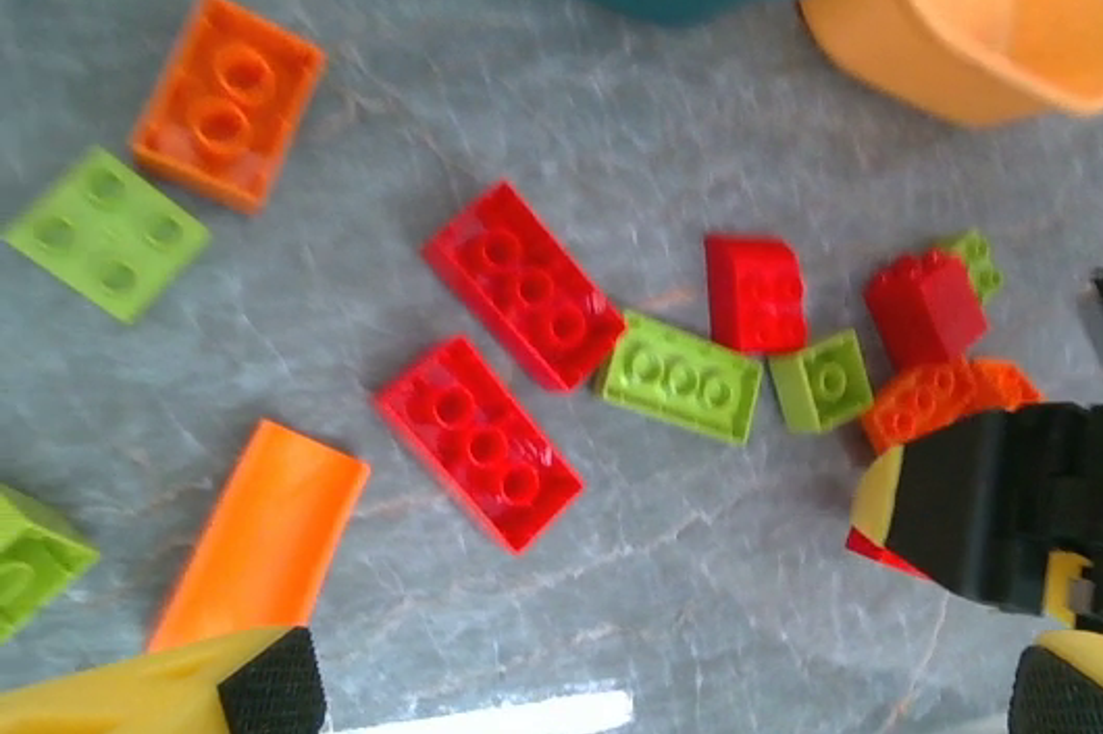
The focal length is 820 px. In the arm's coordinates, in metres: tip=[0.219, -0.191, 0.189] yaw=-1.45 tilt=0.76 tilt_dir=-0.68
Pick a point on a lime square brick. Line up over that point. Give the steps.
Lime square brick: at (105, 229)
Spot straight below the gripper: (348, 517)
Offset right in the image ≈ -0.058 m
Offset up in the image ≈ 0.076 m
Image right, in the arm's axes = (cos(yaw), sin(yaw)) = (cos(-1.45), sin(-1.45)) = (0.121, -0.993)
Image up, in the arm's axes = (-sin(yaw), cos(yaw)) = (0.993, 0.121)
Move = offset right × image right + offset up × image up = -0.058 × (0.121, -0.993) + 0.076 × (0.993, 0.121) = (0.068, 0.067) m
Target = tip + move = (0.219, -0.191) + (0.068, 0.067) = (0.287, -0.124) m
Distance to move = √(0.068² + 0.067²) = 0.095 m
Lined up before the move (within 0.02 m)? 0.095 ≥ 0.02, so no
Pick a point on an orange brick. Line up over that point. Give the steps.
Orange brick: at (238, 82)
Spot straight below the gripper: (348, 517)
Offset right in the image ≈ -0.029 m
Offset up in the image ≈ 0.119 m
Image right, in the arm's axes = (cos(yaw), sin(yaw)) = (cos(-1.45), sin(-1.45)) = (0.121, -0.993)
Image up, in the arm's axes = (-sin(yaw), cos(yaw)) = (0.993, 0.121)
Move = offset right × image right + offset up × image up = -0.029 × (0.121, -0.993) + 0.119 × (0.993, 0.121) = (0.115, 0.043) m
Target = tip + move = (0.219, -0.191) + (0.115, 0.043) = (0.334, -0.148) m
Distance to move = √(0.115² + 0.043²) = 0.123 m
Lined up before the move (within 0.02 m)? 0.123 ≥ 0.02, so no
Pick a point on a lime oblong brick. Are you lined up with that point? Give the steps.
Lime oblong brick: at (673, 375)
Spot straight below the gripper: (348, 517)
Offset right in the image ≈ 0.114 m
Offset up in the image ≈ 0.042 m
Image right, in the arm's axes = (cos(yaw), sin(yaw)) = (cos(-1.45), sin(-1.45)) = (0.121, -0.993)
Image up, in the arm's axes = (-sin(yaw), cos(yaw)) = (0.993, 0.121)
Move = offset right × image right + offset up × image up = 0.114 × (0.121, -0.993) + 0.042 × (0.993, 0.121) = (0.056, -0.108) m
Target = tip + move = (0.219, -0.191) + (0.056, -0.108) = (0.275, -0.299) m
Distance to move = √(0.056² + (-0.108)²) = 0.122 m
Lined up (within 0.02 m)? 0.122 ≥ 0.02, so no
